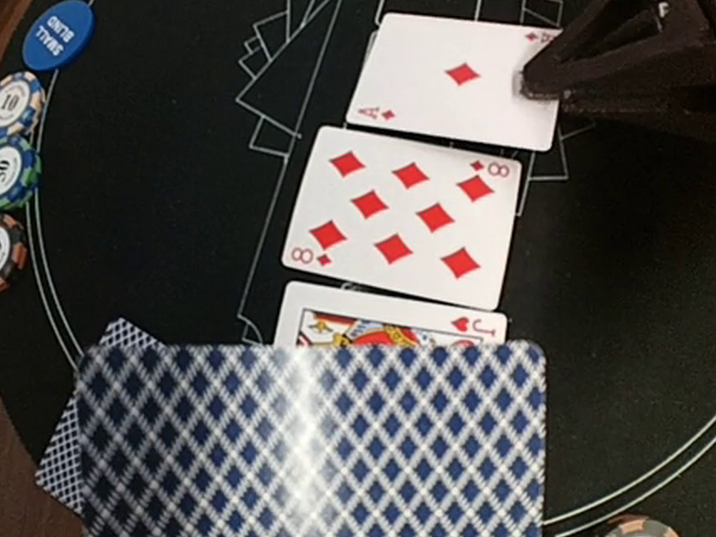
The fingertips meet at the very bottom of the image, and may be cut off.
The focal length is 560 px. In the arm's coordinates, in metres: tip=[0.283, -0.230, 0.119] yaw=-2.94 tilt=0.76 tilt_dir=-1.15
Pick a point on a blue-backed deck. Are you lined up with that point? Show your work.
Blue-backed deck: pixel (318, 484)
Spot straight below the gripper: (330, 533)
Gap right in the picture ≈ 0.007 m (measured parallel to the ground, though from here the point appears left of the landing spot)
Gap up in the picture ≈ 0.014 m
Picture right, in the arm's axes = (cos(yaw), sin(yaw)) = (cos(-2.94), sin(-2.94)) = (-0.980, -0.200)
Picture up, in the arm's axes = (-sin(yaw), cos(yaw)) = (0.200, -0.980)
Move = gap right · picture right + gap up · picture up = 0.007 · (-0.980, -0.200) + 0.014 · (0.200, -0.980) = (-0.004, -0.015) m
Target = tip + move = (0.283, -0.230) + (-0.004, -0.015) = (0.279, -0.245) m
Distance to move = √((-0.004)² + (-0.015)²) = 0.016 m
Lined up (within 0.02 m)? 0.016 < 0.02, so yes
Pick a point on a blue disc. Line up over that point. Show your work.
Blue disc: pixel (56, 35)
Spot straight below the gripper: (330, 533)
Gap right in the picture ≈ -0.178 m
Gap up in the picture ≈ 0.217 m
Picture right, in the arm's axes = (cos(yaw), sin(yaw)) = (cos(-2.94), sin(-2.94)) = (-0.980, -0.200)
Picture up, in the arm's axes = (-sin(yaw), cos(yaw)) = (0.200, -0.980)
Move = gap right · picture right + gap up · picture up = -0.178 · (-0.980, -0.200) + 0.217 · (0.200, -0.980) = (0.218, -0.177) m
Target = tip + move = (0.283, -0.230) + (0.218, -0.177) = (0.501, -0.407) m
Distance to move = √(0.218² + (-0.177)²) = 0.281 m
Lined up to begin with (within 0.02 m)? 0.281 ≥ 0.02, so no
